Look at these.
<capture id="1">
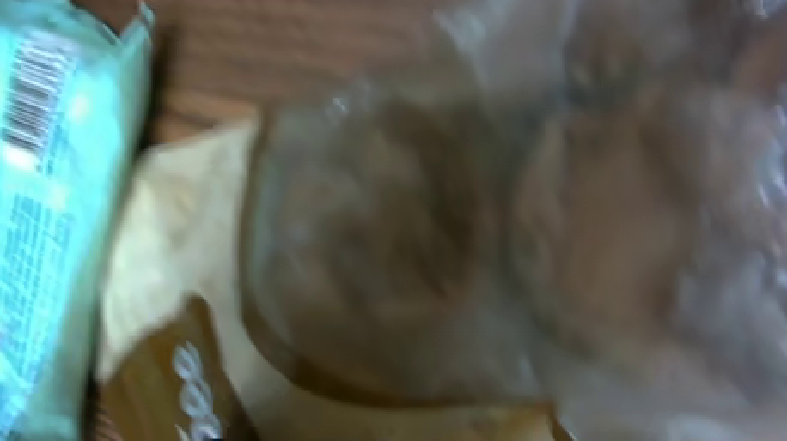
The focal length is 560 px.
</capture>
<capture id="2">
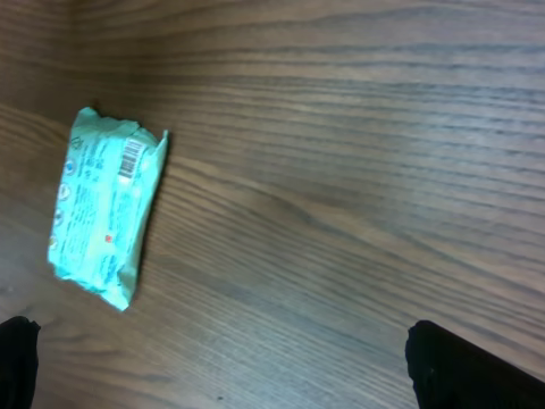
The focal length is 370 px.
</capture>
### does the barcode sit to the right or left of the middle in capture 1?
left

